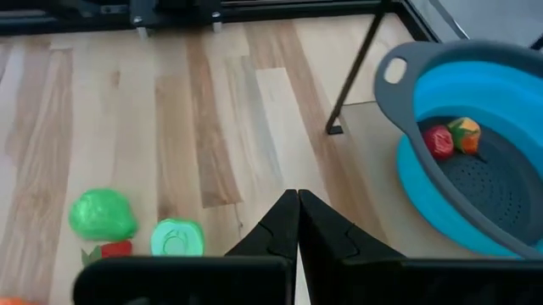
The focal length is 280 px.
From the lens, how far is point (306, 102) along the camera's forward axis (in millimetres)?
362

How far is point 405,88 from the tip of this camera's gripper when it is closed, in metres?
0.15

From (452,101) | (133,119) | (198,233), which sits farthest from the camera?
(133,119)

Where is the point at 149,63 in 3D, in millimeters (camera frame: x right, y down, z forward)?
(-166, -124, 374)

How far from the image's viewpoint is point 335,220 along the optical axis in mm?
78

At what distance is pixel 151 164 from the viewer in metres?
0.30

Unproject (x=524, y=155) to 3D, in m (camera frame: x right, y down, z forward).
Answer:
(0.248, 0.001, 0.270)

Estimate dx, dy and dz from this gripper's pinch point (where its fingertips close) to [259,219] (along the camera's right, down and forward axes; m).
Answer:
(-0.024, 0.046, 0.171)

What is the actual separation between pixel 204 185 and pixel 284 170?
0.09 meters

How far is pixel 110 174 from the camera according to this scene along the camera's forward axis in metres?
0.29

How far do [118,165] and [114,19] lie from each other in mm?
231

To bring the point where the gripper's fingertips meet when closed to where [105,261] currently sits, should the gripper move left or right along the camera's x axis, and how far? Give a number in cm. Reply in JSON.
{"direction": "left", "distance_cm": 3.2}

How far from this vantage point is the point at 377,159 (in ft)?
0.89

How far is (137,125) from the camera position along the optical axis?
1.058ft

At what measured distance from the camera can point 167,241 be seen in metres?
0.24

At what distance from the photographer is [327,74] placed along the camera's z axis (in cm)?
39.0

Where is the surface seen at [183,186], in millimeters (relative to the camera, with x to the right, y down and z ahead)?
(-93, 34, 290)

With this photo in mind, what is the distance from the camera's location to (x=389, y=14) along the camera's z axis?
0.47 m

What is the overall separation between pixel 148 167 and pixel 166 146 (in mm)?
31

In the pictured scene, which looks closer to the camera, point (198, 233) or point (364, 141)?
point (198, 233)

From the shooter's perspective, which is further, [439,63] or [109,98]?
[109,98]

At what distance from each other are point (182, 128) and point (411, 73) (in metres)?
0.24

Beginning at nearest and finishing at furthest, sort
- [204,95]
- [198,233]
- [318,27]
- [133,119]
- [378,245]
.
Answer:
[378,245], [198,233], [133,119], [204,95], [318,27]

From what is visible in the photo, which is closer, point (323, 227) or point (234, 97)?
point (323, 227)

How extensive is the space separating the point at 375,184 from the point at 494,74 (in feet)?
0.49

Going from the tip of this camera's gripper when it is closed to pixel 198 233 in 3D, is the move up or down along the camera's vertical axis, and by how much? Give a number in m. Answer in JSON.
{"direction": "down", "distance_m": 0.049}

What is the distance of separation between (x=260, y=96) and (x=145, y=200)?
0.18 m
